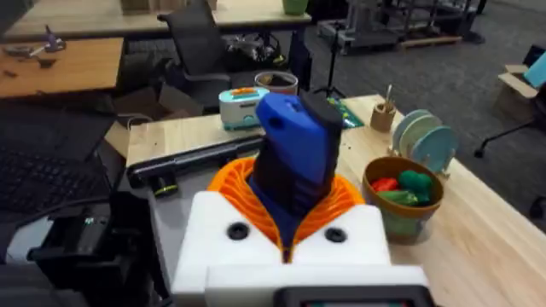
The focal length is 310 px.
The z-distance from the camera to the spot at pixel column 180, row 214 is 27 centimeters.
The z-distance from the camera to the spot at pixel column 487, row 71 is 357 centimeters.
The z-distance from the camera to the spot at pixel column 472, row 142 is 242 centimeters.
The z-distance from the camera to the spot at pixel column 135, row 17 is 204 centimeters.
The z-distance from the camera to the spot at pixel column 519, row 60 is 390 centimeters.
